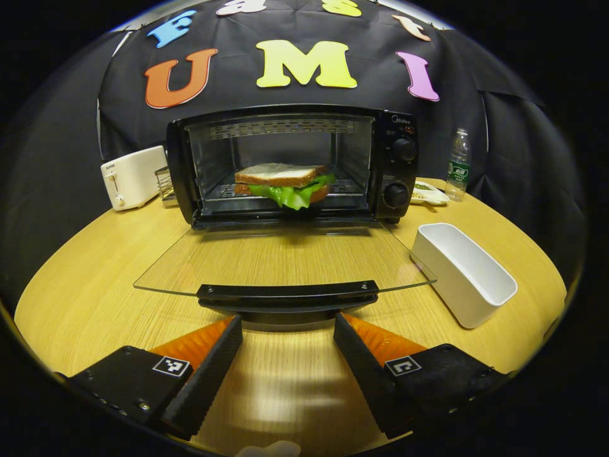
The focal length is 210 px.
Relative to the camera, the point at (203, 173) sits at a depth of 271 millimeters.
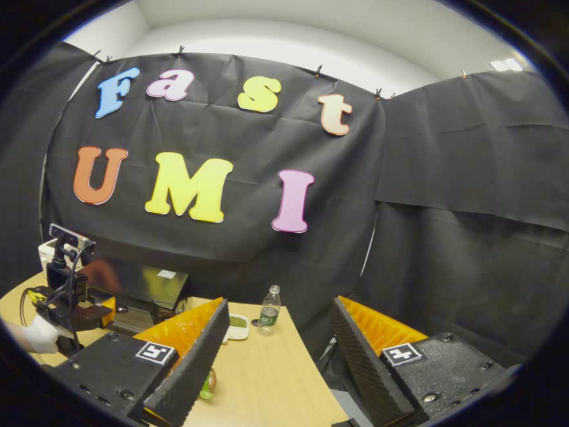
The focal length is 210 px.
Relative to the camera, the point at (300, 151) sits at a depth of 833 millimeters.
